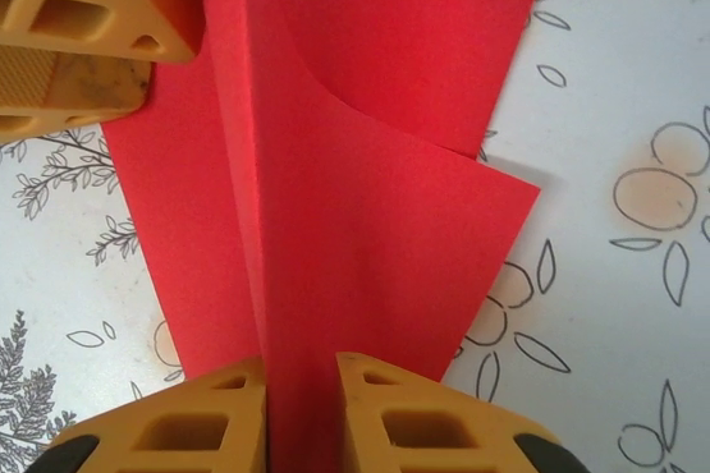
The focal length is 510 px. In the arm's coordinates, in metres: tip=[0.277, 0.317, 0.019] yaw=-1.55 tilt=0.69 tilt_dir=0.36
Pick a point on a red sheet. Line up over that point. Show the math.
Red sheet: pixel (302, 220)
Going straight down, the gripper lands at: (305, 380)
Error right in the image ≈ 0.000 m
Error up in the image ≈ 0.031 m
Image right, in the arm's axes = (cos(yaw), sin(yaw)) = (cos(-1.55), sin(-1.55)) = (0.021, -1.000)
Image up, in the arm's axes = (-sin(yaw), cos(yaw)) = (1.000, 0.021)
Move = error right · image right + error up · image up = 0.000 · (0.021, -1.000) + 0.031 · (1.000, 0.021) = (0.031, 0.001) m
Goal = tip + move = (0.277, 0.317) + (0.031, 0.001) = (0.308, 0.318) m
Length of the move = √(0.031² + 0.001²) = 0.031 m
Lined up before moving (within 0.02 m)? 0.031 ≥ 0.02, so no
